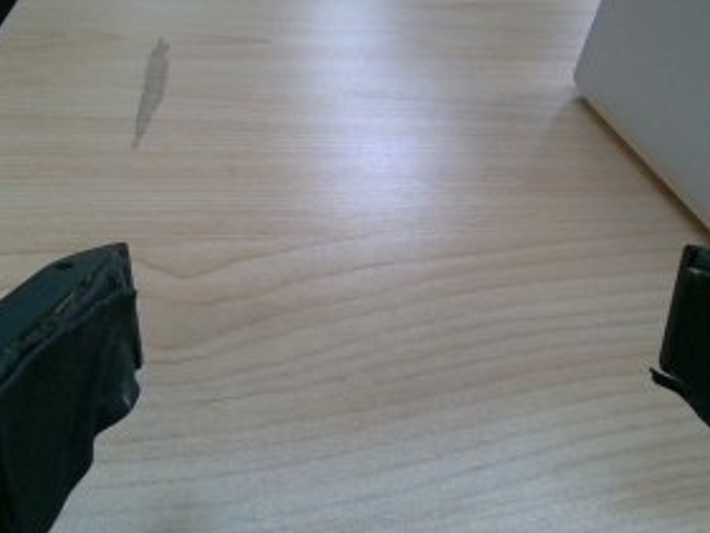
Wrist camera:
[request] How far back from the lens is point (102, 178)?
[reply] The camera is 7.3 in from point (102, 178).
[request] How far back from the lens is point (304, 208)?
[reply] The camera is 7.4 in from point (304, 208).
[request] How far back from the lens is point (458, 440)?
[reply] The camera is 5.2 in from point (458, 440).
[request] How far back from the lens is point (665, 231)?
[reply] The camera is 8.0 in from point (665, 231).
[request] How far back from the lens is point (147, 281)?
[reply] The camera is 6.2 in from point (147, 281).
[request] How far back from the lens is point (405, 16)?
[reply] The camera is 12.6 in from point (405, 16).
